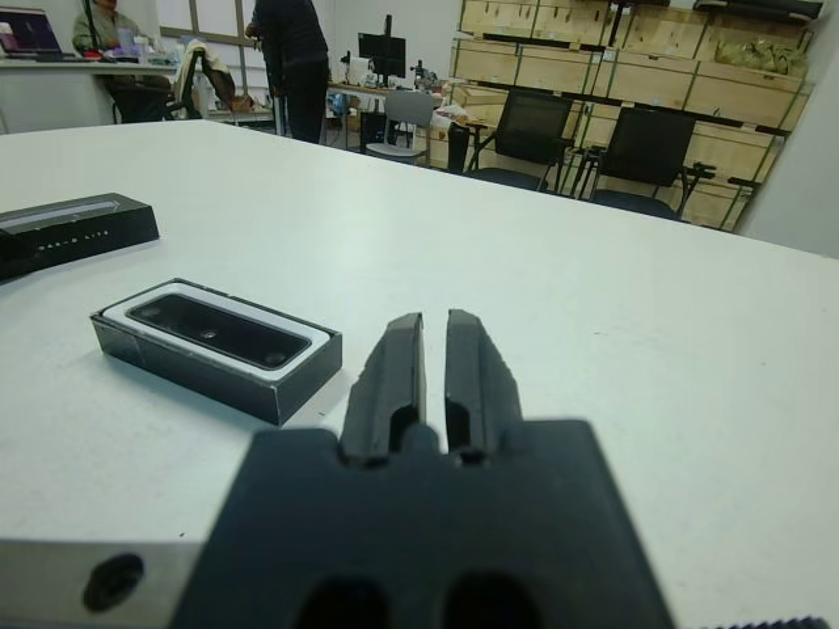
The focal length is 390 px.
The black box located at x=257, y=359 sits 16.6 cm from the camera.
